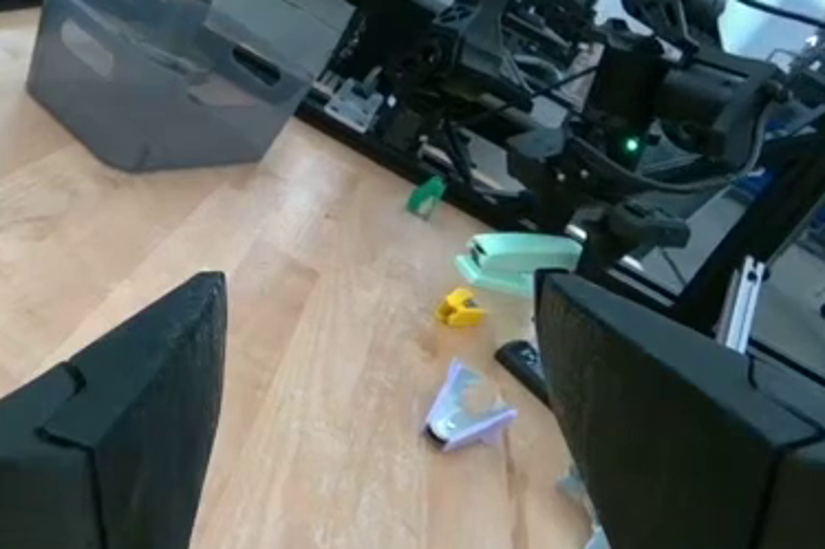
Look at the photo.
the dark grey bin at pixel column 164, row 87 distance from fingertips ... 14.5 in.
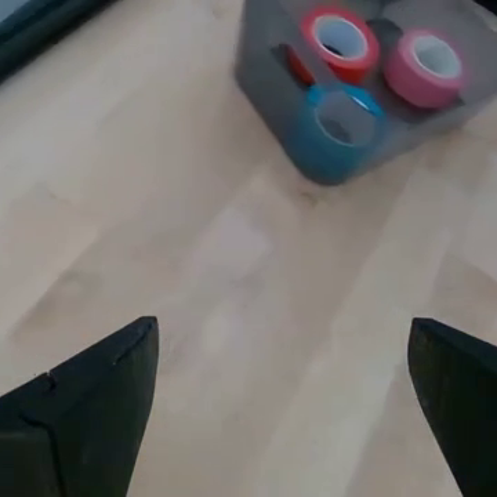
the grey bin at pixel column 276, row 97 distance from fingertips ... 8.5 in.
